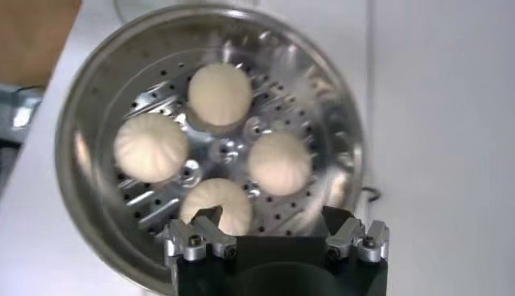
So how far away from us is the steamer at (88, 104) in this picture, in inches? 10.3
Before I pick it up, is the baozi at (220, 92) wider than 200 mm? no
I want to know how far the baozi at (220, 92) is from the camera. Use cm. 30.0
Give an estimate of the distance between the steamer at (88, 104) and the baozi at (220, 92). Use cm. 13.3
